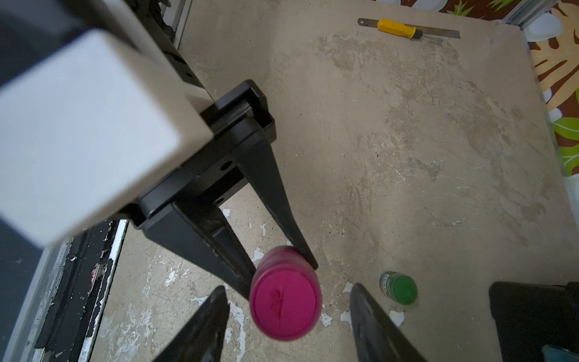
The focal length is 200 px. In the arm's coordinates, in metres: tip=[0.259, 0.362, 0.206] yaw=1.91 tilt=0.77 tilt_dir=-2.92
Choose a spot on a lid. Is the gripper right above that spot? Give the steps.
Lid: at (286, 302)
Where the gripper would land: (289, 296)
Gap right in the picture: about -0.002 m
Gap up in the picture: about -0.002 m
Picture right, in the arm's axes = (cos(yaw), sin(yaw)) = (cos(1.91), sin(1.91)) = (-0.333, 0.943)
Picture up, in the arm's axes = (-sin(yaw), cos(yaw)) = (-0.943, -0.333)
Move = gap right * picture right + gap up * picture up = -0.002 * (-0.333, 0.943) + (-0.002) * (-0.943, -0.333) = (0.003, -0.001) m
Target = tip + move = (0.259, 0.362) + (0.003, -0.001) = (0.262, 0.361) m
Length of the move = sqrt(0.003^2 + (-0.001)^2) = 0.003 m
Lined up (within 0.02 m)? 0.003 < 0.02, so yes
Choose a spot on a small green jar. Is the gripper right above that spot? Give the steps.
Small green jar: at (400, 287)
Where the gripper would land: (289, 296)
Gap right in the picture: about 0.161 m
Gap up in the picture: about -0.022 m, after correcting for the viewing angle (in raw pixels, the point is above the landing spot)
Picture right, in the arm's axes = (cos(yaw), sin(yaw)) = (cos(1.91), sin(1.91)) = (-0.333, 0.943)
Picture up, in the arm's axes = (-sin(yaw), cos(yaw)) = (-0.943, -0.333)
Move = gap right * picture right + gap up * picture up = 0.161 * (-0.333, 0.943) + (-0.022) * (-0.943, -0.333) = (-0.033, 0.159) m
Target = tip + move = (0.259, 0.362) + (-0.033, 0.159) = (0.226, 0.521) m
Length of the move = sqrt((-0.033)^2 + 0.159^2) = 0.162 m
Lined up (within 0.02 m)? 0.162 >= 0.02, so no
